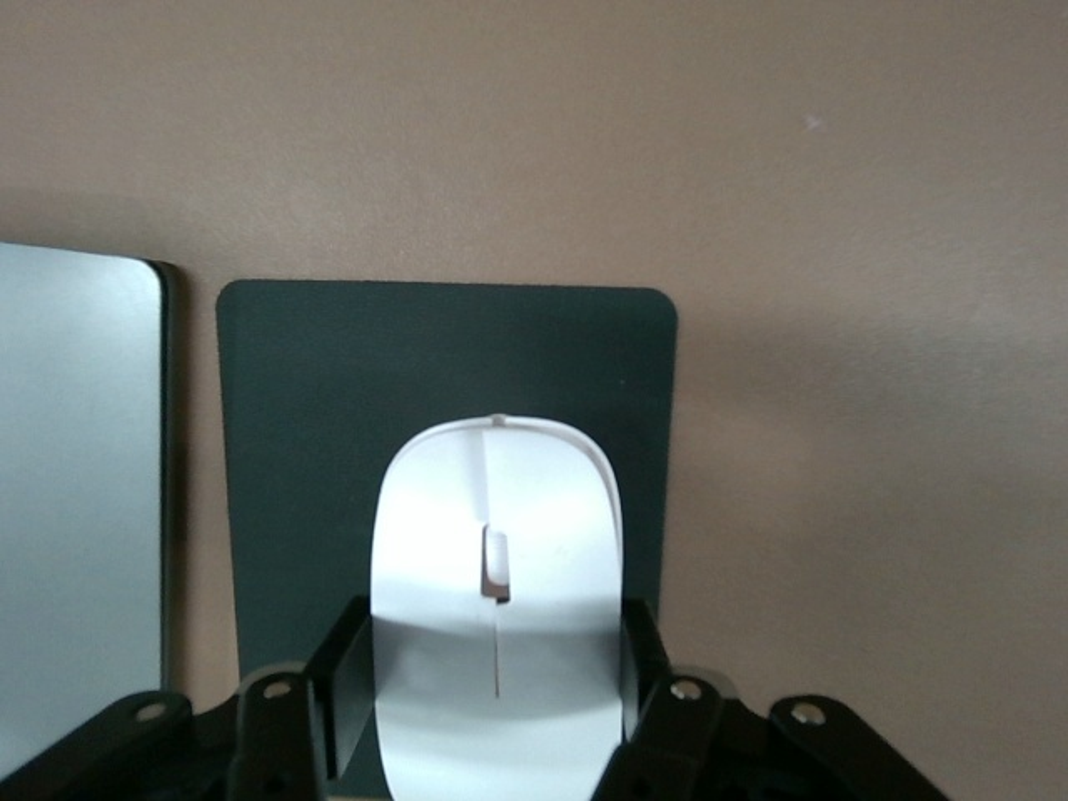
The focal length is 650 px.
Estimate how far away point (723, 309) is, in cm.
22.2
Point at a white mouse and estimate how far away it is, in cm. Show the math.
Position in the image: (498, 533)
Edge pixels: (372, 608), (619, 608)
Span in pixels = 619 − 372 = 247 px
True span ≈ 5.6 cm
Depth = focal length × true span ÷ span in pixels = 650 × 5.6 ÷ 247 = 14.7 cm
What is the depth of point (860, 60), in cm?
20.7
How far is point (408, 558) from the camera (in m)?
0.14
